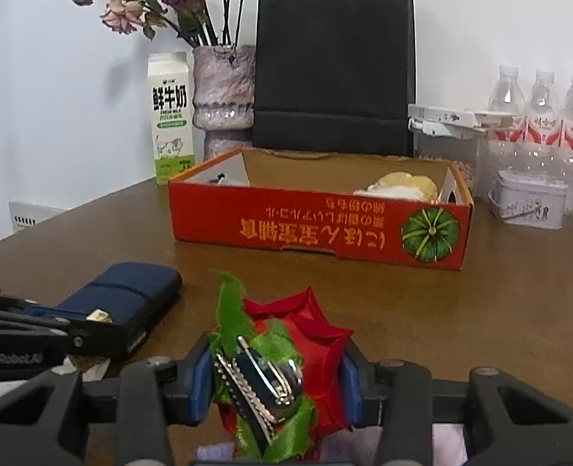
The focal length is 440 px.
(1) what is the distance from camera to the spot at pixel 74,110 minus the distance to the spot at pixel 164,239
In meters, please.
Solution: around 0.509 m
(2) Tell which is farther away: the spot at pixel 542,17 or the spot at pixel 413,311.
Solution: the spot at pixel 542,17
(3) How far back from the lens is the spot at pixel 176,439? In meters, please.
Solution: around 0.221 m
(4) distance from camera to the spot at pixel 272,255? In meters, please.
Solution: around 0.464 m
